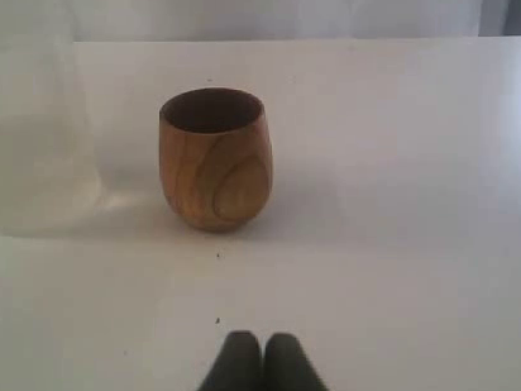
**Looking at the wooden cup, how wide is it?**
Approx. 78 millimetres

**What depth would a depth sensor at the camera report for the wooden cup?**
Approx. 402 millimetres

